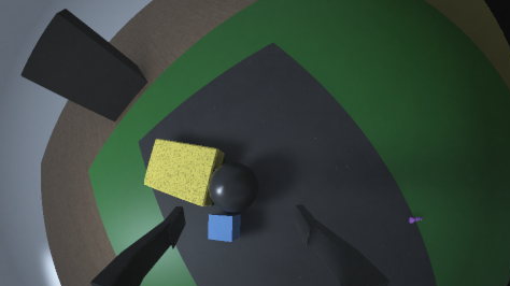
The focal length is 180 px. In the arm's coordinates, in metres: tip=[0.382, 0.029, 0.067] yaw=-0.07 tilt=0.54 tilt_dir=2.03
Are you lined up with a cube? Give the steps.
Cube: at (224, 227)
Where the gripper would land: (260, 210)
Error right in the image ≈ -0.036 m
Error up in the image ≈ -0.018 m
Image right, in the arm's axes = (cos(yaw), sin(yaw)) = (cos(-0.07), sin(-0.07)) = (0.998, -0.070)
Image up, in the arm's axes = (-sin(yaw), cos(yaw)) = (0.070, 0.998)
Move = error right × image right + error up × image up = -0.036 × (0.998, -0.070) + (-0.018) × (0.070, 0.998) = (-0.037, -0.015) m
New position = tip + move = (0.382, 0.029) + (-0.037, -0.015) = (0.345, 0.014) m
Length of the move = √((-0.037)² + (-0.015)²) = 0.040 m
Lined up (within 0.02 m)? 0.040 ≥ 0.02, so no
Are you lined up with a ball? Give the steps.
Ball: at (234, 187)
Where the gripper would land: (260, 210)
Error right in the image ≈ -0.015 m
Error up in the image ≈ 0.026 m
Image right, in the arm's axes = (cos(yaw), sin(yaw)) = (cos(-0.07), sin(-0.07)) = (0.998, -0.070)
Image up, in the arm's axes = (-sin(yaw), cos(yaw)) = (0.070, 0.998)
Move = error right × image right + error up × image up = -0.015 × (0.998, -0.070) + 0.026 × (0.070, 0.998) = (-0.013, 0.027) m
New position = tip + move = (0.382, 0.029) + (-0.013, 0.027) = (0.369, 0.056) m
Length of the move = √((-0.013)² + 0.027²) = 0.030 m
Lined up (within 0.02 m)? 0.030 ≥ 0.02, so no
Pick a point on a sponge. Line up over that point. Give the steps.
Sponge: at (183, 170)
Where the gripper would land: (260, 210)
Error right in the image ≈ -0.094 m
Error up in the image ≈ 0.053 m
Image right, in the arm's axes = (cos(yaw), sin(yaw)) = (cos(-0.07), sin(-0.07)) = (0.998, -0.070)
Image up, in the arm's axes = (-sin(yaw), cos(yaw)) = (0.070, 0.998)
Move = error right × image right + error up × image up = -0.094 × (0.998, -0.070) + 0.053 × (0.070, 0.998) = (-0.090, 0.059) m
New position = tip + move = (0.382, 0.029) + (-0.090, 0.059) = (0.292, 0.088) m
Length of the move = √((-0.090)² + 0.059²) = 0.108 m
Lined up before the move (within 0.02 m)? 0.108 ≥ 0.02, so no
